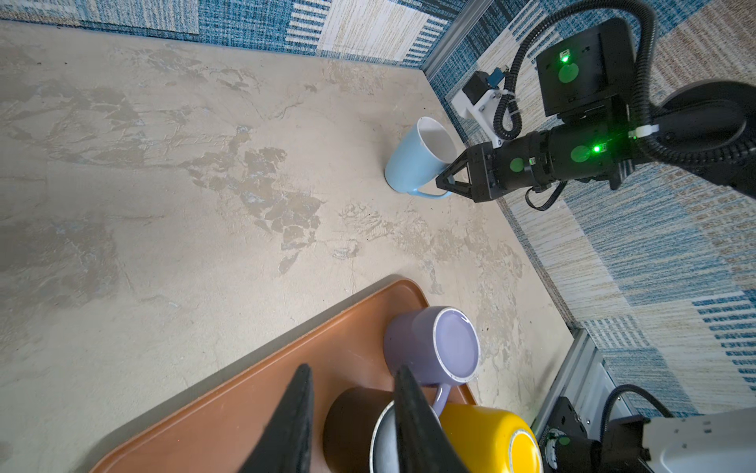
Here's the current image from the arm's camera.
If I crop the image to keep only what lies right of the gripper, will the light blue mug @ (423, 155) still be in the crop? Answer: Yes
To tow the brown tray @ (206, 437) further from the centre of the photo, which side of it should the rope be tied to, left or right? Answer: Left
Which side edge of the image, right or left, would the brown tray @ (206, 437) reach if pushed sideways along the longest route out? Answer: Right
